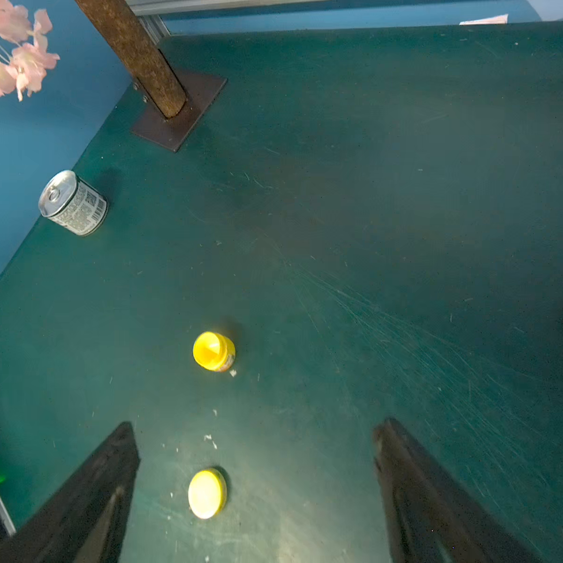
The lateral offset of the yellow paint jar at [213, 346] from the gripper fingertips is 4 cm to the left.
In the gripper's forward direction, the gap from the tips to the yellow paint jar at [213, 346] measures 18 cm.
